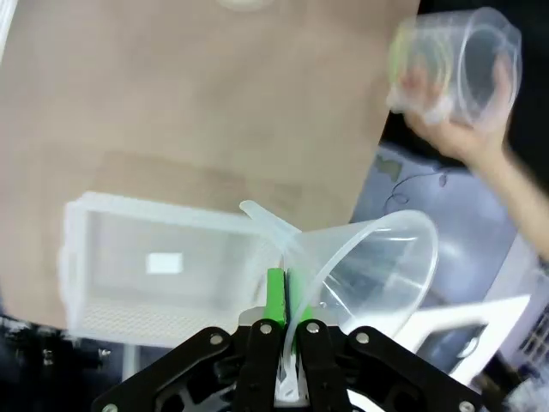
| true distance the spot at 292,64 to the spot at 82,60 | 11.1 in. |
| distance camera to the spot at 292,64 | 15.6 in. |
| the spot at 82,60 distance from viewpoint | 12.2 in. |
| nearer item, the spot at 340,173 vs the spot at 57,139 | The spot at 57,139. |
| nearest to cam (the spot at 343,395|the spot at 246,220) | The spot at 343,395. |
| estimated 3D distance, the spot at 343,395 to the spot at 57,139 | 16.8 in. |
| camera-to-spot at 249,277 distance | 19.9 in. |
